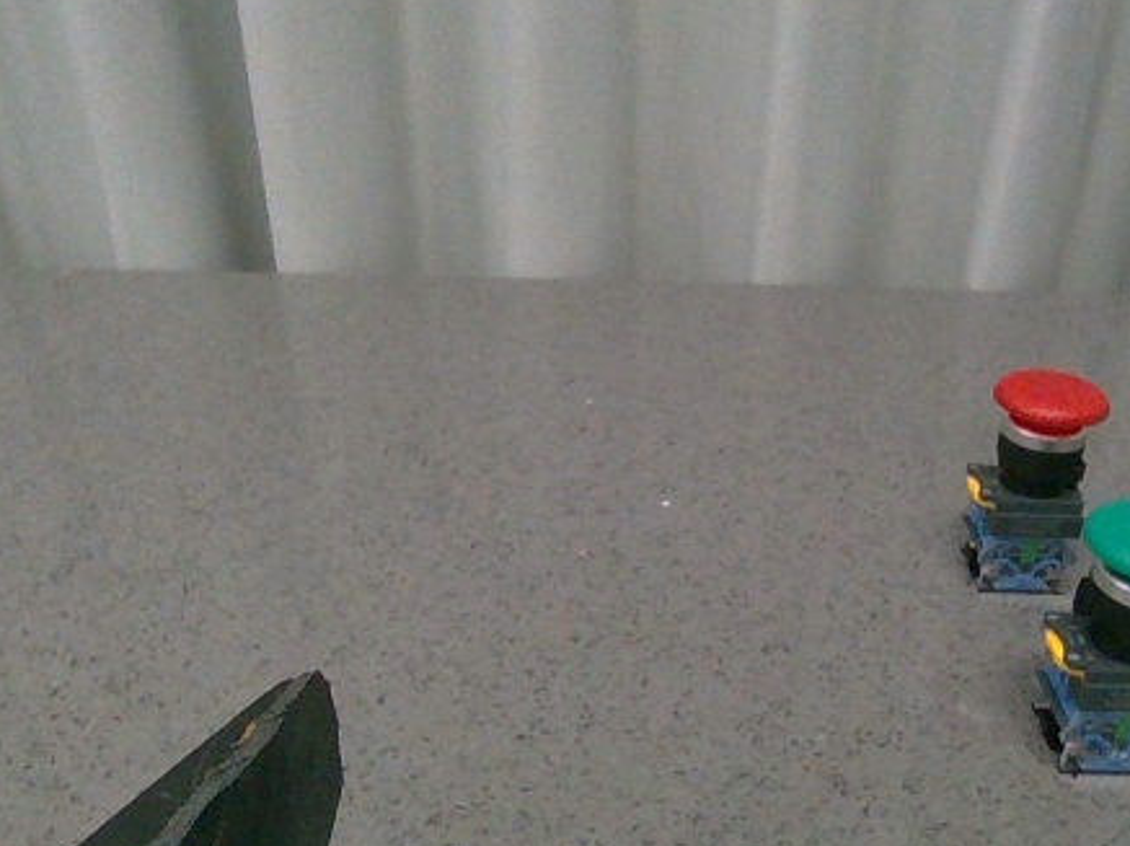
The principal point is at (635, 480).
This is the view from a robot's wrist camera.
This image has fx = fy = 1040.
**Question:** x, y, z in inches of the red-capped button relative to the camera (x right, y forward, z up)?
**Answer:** (5.5, 13.8, 1.1)

